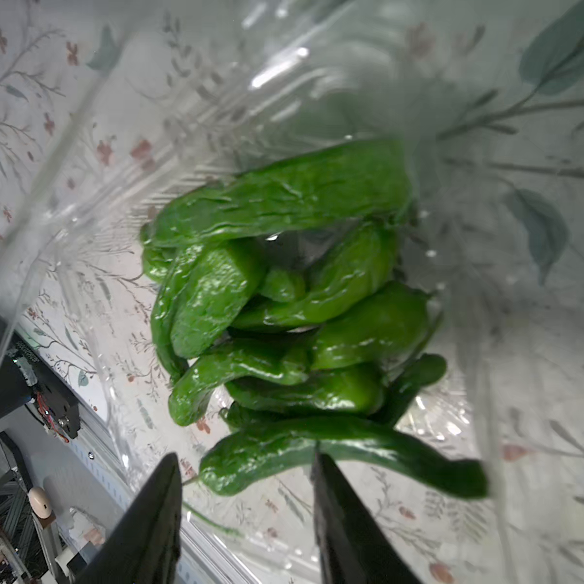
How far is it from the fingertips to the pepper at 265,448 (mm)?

About 15 millimetres.

